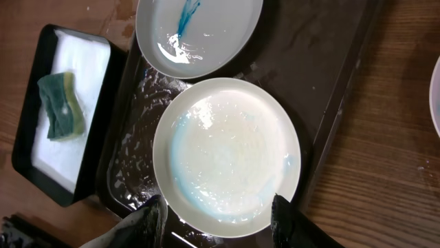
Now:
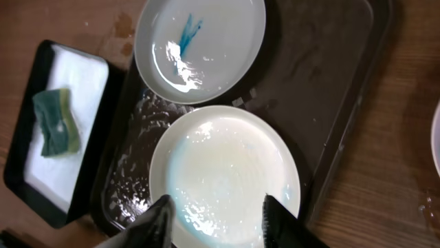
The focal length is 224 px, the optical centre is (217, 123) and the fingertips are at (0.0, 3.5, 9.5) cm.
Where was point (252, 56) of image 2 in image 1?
[251, 28]
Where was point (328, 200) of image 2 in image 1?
[328, 166]
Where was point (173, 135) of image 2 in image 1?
[175, 110]
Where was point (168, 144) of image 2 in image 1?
[169, 120]
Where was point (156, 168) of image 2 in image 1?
[159, 145]
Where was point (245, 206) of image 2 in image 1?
[246, 176]
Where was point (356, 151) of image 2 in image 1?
[355, 116]
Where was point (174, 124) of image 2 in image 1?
[176, 99]
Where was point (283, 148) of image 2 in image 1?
[284, 117]
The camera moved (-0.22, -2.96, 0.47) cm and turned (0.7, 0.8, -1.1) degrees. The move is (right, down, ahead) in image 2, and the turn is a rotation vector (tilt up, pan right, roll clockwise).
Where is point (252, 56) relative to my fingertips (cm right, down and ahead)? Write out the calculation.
Match in image 1: (251, 28)
Lens distortion: small
Without the rotation = (251, 28) rotated by (-0.7, -0.8, 1.1) degrees = (249, 32)
Parallax in y = 32 - 56 = -24 px
Pixels from centre = 32 - 123 = -91 px
Depth = (focal length * move down - pixels from centre * move ahead) / parallax = (224 * (-2.96) - (-91) * 0.47) / (-24) = (-663.04 - (-42.77)) / (-24) = -620.27 / (-24) = 25.8 cm
Right of the camera = (x - centre x) * depth / focal length = (252 - 217) * 25.8 / 224 = 4.0 cm
Down from the camera = (y - centre y) * depth / focal length = (56 - 123) * 25.8 / 224 = -7.7 cm
From the fingertips = (right, down, depth) - fingertips = (4.0, -7.7, 25.8) - (0.0, 3.5, 9.5) = (4.0, -11.2, 16.3) cm
Is that point where the fingertips would close? no
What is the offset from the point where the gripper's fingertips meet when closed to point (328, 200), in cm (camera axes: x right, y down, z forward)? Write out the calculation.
Match in image 1: (328, 166)
Lens distortion: small
Without the rotation = (328, 166) rotated by (-0.7, -0.8, 1.1) degrees = (324, 171)
Parallax in y = 171 - 200 = -29 px
Pixels from centre = 171 - 123 = 48 px
Depth = (focal length * move down - pixels from centre * move ahead) / parallax = (224 * (-2.96) - 48 * 0.47) / (-29) = (-663.04 - 22.56) / (-29) = -685.6 / (-29) = 23.6 cm
Right of the camera ≈ 11.8 cm
Down from the camera ≈ 8.2 cm
From the fingertips = (right, down, depth) - fingertips = (11.8, 8.2, 23.6) - (0.0, 3.5, 9.5) = (11.8, 4.7, 14.1) cm
Is that point where the fingertips would close? no
